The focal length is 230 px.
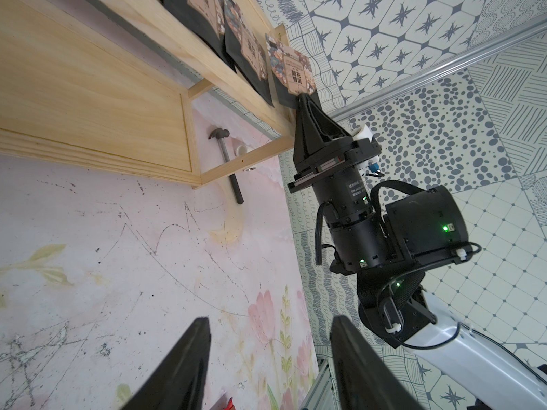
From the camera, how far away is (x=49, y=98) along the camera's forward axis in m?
0.236

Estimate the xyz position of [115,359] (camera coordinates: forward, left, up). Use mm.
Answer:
(253, 173, -158)

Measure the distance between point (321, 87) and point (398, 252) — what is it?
565 mm

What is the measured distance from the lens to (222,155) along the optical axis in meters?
0.523

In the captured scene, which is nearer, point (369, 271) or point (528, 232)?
point (369, 271)

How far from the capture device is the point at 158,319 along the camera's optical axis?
0.997ft

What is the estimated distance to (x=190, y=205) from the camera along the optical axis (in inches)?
15.87

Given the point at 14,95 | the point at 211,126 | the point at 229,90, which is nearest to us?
the point at 229,90

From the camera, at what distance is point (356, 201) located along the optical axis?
0.815 feet

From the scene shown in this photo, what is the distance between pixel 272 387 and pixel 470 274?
55.8 centimetres

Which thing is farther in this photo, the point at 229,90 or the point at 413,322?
the point at 413,322

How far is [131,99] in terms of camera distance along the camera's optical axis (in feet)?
1.059

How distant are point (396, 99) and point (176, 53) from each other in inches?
30.75

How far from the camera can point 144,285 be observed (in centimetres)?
29.9

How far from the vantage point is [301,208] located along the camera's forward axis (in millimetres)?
852

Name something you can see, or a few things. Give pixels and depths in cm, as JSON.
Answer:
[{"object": "shelf", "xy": [53, 88], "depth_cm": 24.1}, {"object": "end black tea bag", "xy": [294, 77], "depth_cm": 28.2}]

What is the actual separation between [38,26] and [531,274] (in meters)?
0.975

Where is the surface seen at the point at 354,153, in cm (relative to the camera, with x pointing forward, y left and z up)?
(22.3, -7.8, 4.7)
